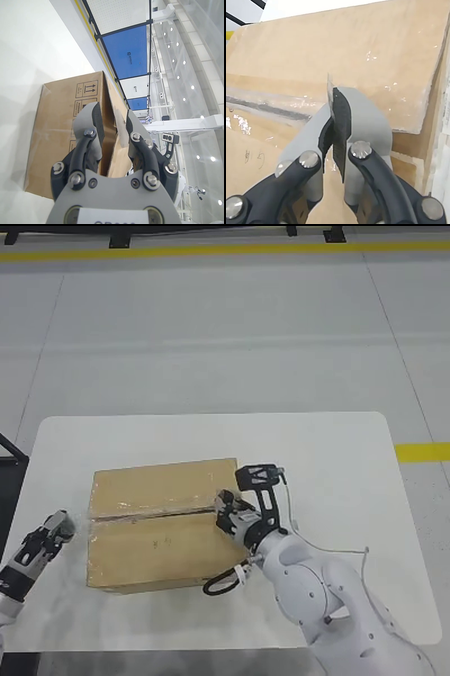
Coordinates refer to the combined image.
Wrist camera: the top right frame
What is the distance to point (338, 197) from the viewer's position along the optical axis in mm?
165

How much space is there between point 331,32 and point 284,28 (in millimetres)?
78

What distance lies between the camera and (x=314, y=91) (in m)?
0.18

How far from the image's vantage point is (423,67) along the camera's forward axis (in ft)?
0.46

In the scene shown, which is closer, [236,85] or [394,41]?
[394,41]

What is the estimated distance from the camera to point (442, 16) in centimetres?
14.4

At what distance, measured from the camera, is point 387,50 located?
159mm

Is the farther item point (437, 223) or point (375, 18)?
point (375, 18)

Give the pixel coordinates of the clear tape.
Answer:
(254, 102)

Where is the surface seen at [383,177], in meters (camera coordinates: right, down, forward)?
(0.016, 0.024, 0.075)

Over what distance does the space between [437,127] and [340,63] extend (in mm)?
93

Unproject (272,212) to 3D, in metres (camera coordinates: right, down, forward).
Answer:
(-0.020, 0.031, 0.066)

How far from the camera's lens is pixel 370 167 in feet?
0.25

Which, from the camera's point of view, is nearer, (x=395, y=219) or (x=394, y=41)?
(x=395, y=219)

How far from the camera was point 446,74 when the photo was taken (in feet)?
0.47

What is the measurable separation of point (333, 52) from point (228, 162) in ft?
0.60

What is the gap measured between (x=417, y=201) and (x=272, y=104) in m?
0.17

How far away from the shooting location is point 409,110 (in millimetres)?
132
